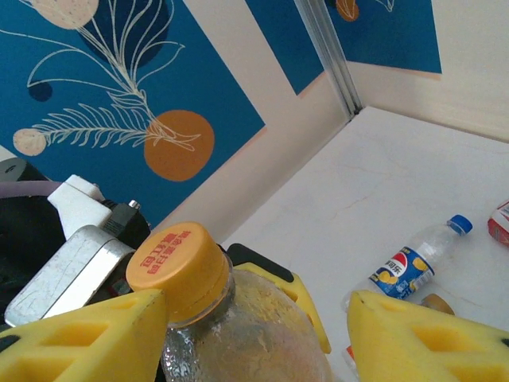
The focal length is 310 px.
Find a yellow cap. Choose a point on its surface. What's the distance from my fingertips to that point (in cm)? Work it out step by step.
Where the fingertips would meet: at (257, 302), depth ≈ 9.4 cm
Yellow cap: at (176, 259), depth ≈ 9.1 cm
Ahead = object depth - fingertip depth = 9.1 - 9.4 = -0.3 cm
Right of the fingertips ≈ -2.4 cm
Down from the fingertips ≈ -1.4 cm
Straight-line distance = sqrt(ahead^2 + right^2 + down^2) = sqrt((-0.3)^2 + (-2.4)^2 + (-1.4)^2) = 2.8 cm
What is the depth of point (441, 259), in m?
0.483
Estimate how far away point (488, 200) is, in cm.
51.2
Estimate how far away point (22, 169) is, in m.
0.171
